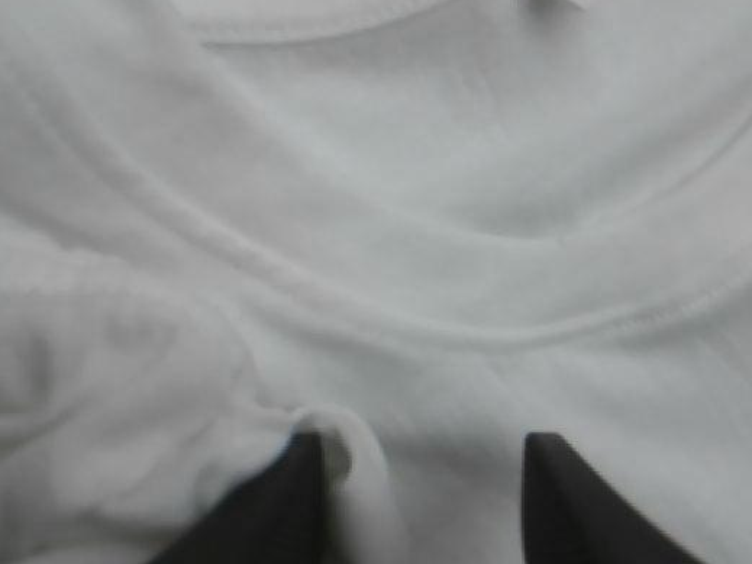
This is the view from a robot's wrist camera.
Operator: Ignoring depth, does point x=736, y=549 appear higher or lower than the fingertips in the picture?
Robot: Lower.
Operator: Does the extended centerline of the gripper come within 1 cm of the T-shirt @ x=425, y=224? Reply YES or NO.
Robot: NO
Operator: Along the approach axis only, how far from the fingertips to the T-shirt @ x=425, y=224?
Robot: 3.4 cm forward.
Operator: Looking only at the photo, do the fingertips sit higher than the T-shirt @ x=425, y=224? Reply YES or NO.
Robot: NO.
